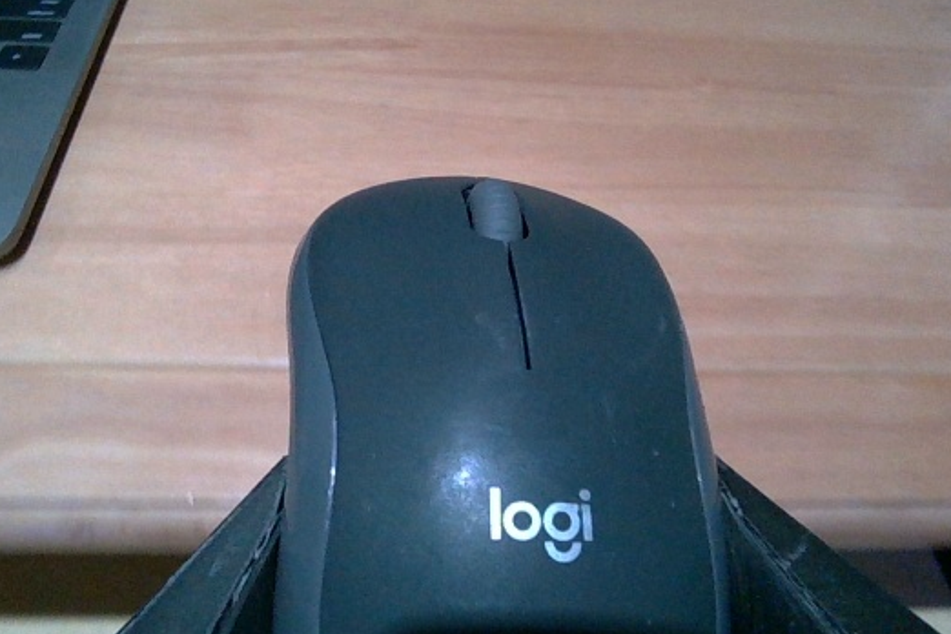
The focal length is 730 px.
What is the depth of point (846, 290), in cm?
23.0
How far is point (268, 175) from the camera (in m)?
0.246
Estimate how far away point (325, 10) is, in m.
0.315
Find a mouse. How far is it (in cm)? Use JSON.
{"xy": [501, 578], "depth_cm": 7.3}
